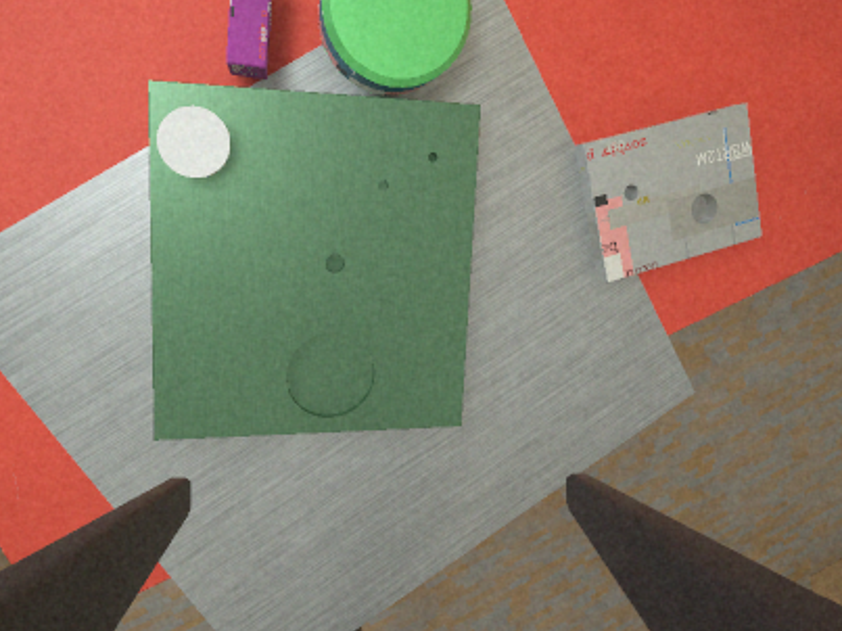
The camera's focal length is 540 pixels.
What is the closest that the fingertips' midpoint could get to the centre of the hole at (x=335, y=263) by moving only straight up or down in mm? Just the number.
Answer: 32
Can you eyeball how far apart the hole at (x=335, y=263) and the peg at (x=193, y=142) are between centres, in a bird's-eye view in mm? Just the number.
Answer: 101
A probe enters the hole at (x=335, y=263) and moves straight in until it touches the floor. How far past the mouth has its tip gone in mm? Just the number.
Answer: 7
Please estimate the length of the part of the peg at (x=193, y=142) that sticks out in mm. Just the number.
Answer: 9
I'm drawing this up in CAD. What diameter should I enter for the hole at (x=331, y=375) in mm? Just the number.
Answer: 54
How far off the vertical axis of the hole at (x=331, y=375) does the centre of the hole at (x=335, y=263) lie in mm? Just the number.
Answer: 68
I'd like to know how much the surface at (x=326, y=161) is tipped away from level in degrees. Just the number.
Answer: 0
